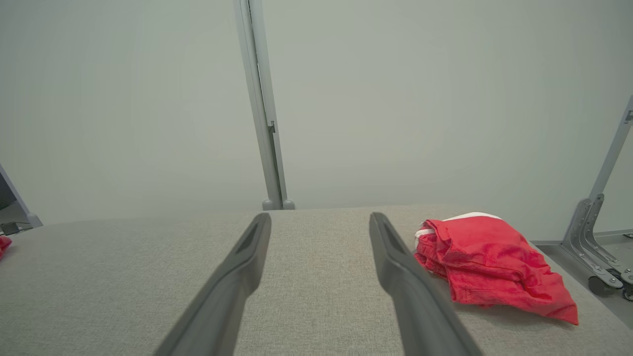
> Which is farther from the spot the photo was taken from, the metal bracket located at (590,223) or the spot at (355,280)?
The farther one is the metal bracket located at (590,223).
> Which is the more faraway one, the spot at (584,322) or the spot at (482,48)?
the spot at (482,48)
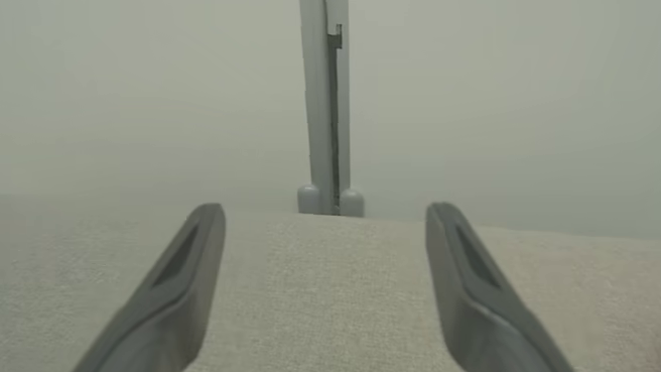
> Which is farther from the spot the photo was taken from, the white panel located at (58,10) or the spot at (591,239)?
The farther one is the white panel located at (58,10).
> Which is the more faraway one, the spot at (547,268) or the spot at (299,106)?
the spot at (299,106)
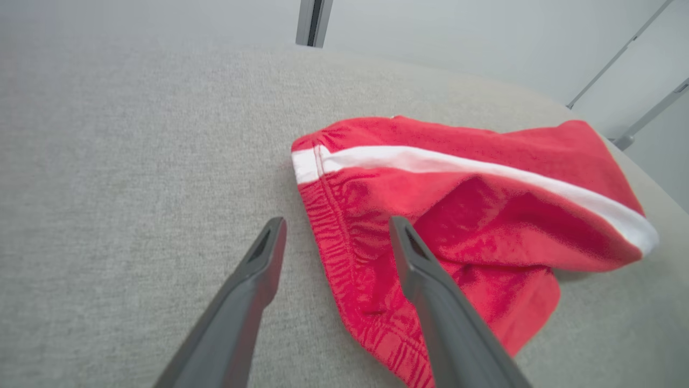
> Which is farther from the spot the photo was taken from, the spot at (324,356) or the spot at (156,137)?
The farther one is the spot at (156,137).
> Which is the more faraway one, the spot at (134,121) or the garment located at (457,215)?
the spot at (134,121)
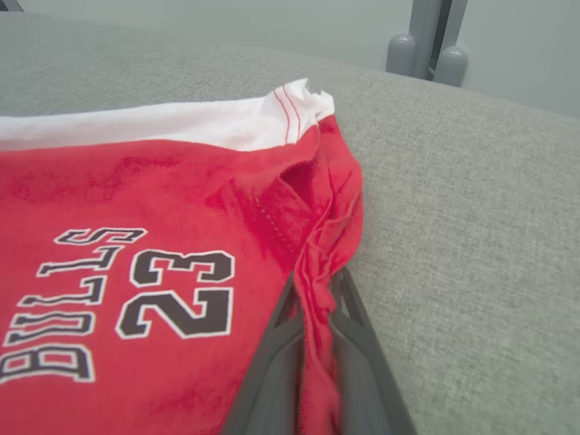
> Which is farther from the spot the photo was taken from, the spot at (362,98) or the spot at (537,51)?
The farther one is the spot at (537,51).
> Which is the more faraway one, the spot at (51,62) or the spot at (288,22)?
the spot at (288,22)
